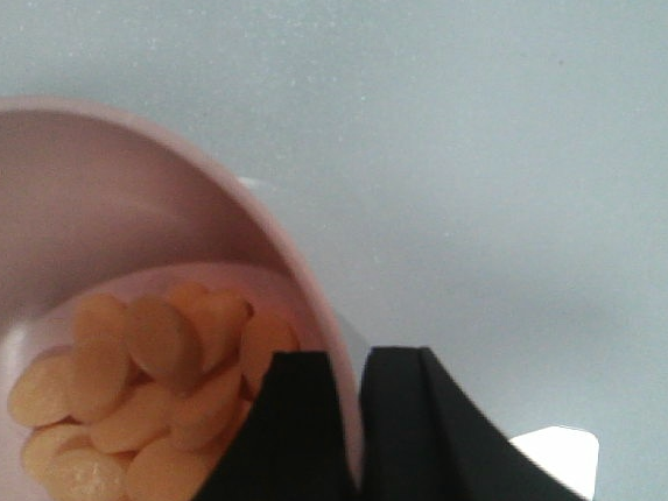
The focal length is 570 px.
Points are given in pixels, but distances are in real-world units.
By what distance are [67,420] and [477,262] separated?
0.391 feet

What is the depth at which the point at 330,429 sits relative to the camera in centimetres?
8.7

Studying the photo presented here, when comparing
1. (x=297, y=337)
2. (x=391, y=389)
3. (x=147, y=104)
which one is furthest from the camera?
(x=147, y=104)

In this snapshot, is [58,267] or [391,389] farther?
[58,267]

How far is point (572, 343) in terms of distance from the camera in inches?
6.07

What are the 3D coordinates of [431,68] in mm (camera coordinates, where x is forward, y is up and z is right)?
(160, 51, 27)

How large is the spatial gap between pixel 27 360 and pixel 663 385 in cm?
17.1

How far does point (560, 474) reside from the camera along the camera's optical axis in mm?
154

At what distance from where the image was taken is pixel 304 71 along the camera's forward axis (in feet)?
0.534

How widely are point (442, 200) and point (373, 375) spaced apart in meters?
0.072

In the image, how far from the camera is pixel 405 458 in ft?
0.267

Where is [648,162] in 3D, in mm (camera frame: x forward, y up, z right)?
(152, 23, 84)

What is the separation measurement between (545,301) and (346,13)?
97 millimetres

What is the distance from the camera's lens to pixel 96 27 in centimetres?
17.1

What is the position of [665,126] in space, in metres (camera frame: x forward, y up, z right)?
(0.152, 0.033, 0.088)

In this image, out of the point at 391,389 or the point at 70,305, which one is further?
the point at 70,305

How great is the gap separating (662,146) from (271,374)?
0.395ft

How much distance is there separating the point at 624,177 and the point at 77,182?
5.39 inches

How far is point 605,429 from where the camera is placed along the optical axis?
0.153 m

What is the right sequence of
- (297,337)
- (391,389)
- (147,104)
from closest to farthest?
(391,389) → (297,337) → (147,104)

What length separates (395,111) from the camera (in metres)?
0.160

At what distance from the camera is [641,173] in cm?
15.3

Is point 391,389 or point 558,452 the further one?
point 558,452
